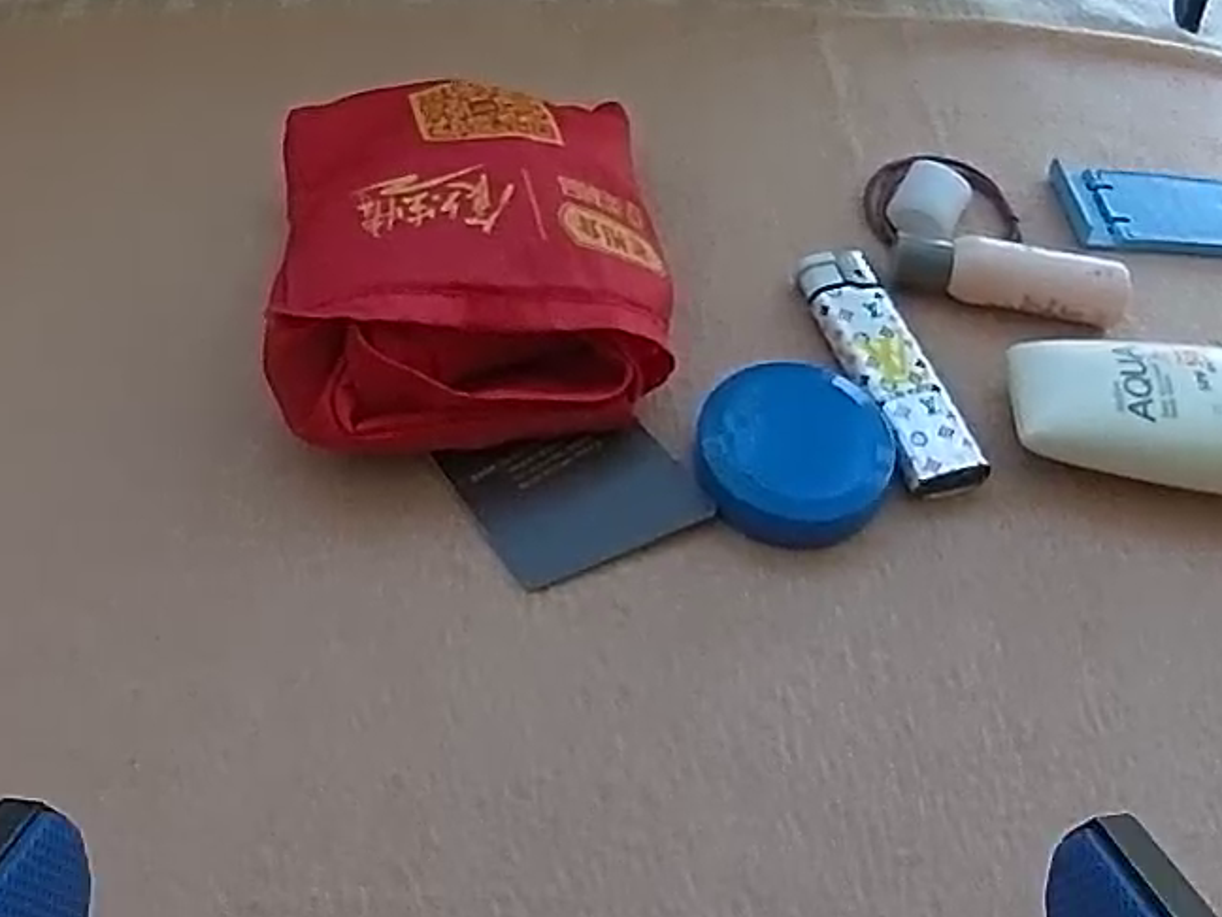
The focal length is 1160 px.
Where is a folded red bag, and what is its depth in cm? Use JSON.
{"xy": [462, 270], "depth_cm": 27.0}
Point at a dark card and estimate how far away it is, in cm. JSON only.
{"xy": [576, 506], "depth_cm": 28.0}
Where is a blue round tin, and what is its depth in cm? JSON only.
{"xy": [796, 453], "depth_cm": 27.6}
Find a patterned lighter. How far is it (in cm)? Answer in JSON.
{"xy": [891, 368], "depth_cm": 29.7}
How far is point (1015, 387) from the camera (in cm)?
28.8
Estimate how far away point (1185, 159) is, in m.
0.376
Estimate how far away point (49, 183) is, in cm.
35.3
